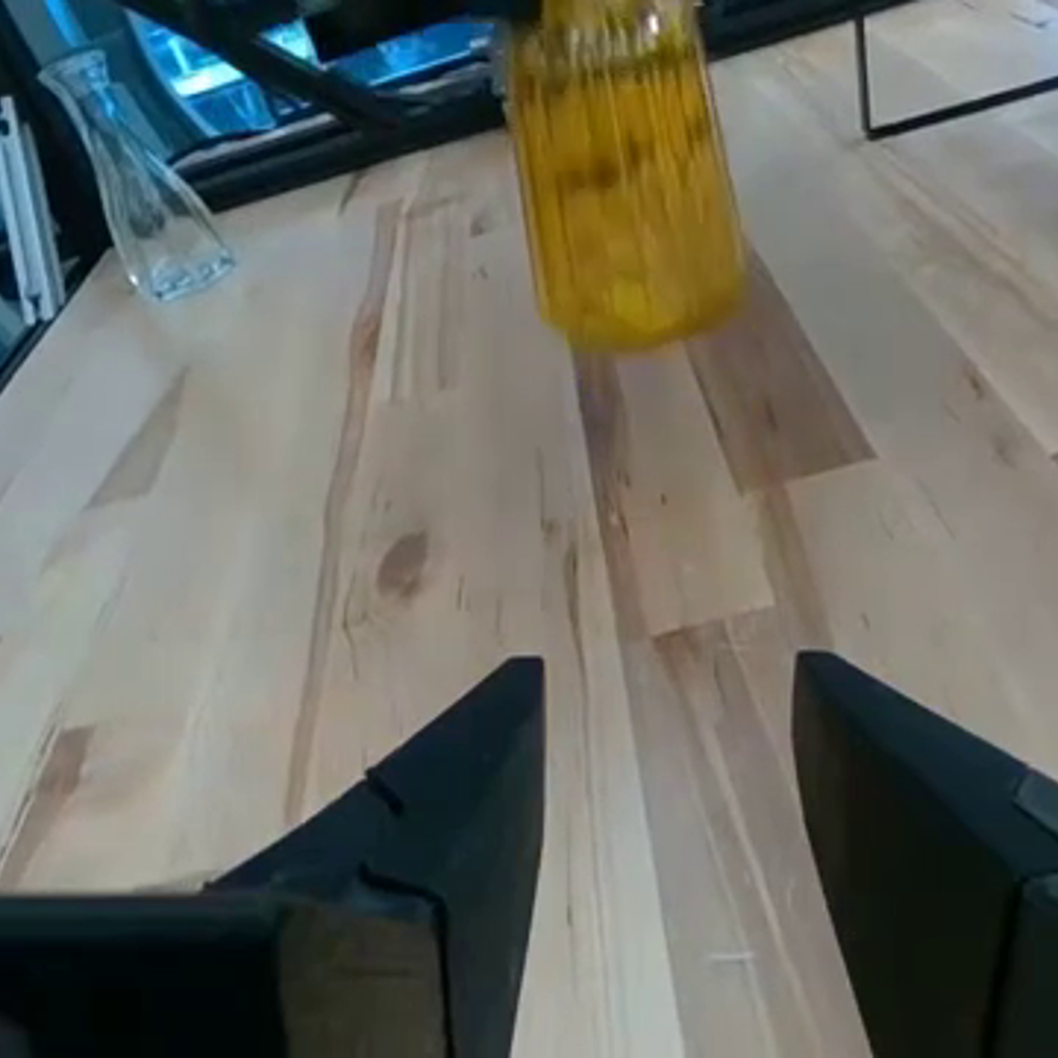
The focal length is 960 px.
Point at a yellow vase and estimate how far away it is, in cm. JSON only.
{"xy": [633, 224], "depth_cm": 25.9}
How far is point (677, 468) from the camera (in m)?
0.32
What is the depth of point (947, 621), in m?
0.24
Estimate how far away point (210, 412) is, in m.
0.44
